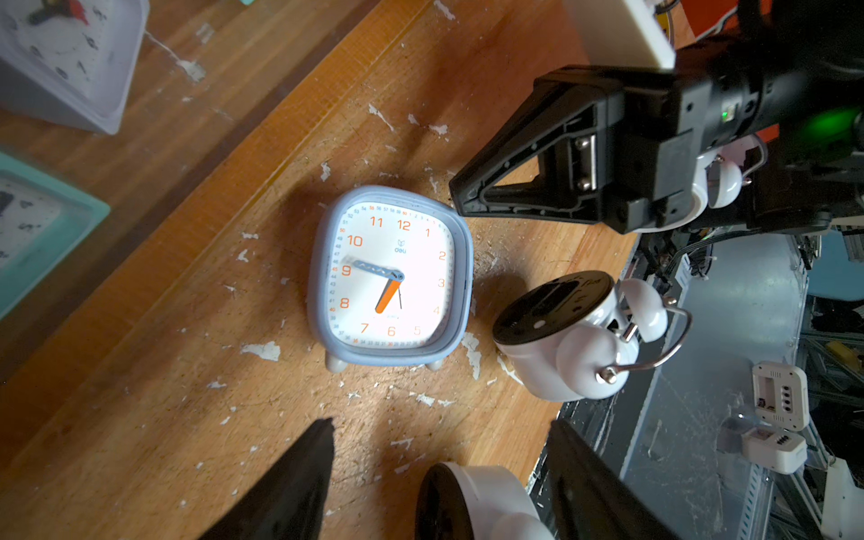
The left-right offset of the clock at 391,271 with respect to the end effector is 2.4 cm left.
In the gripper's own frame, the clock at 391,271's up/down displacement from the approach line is 1.0 cm up.
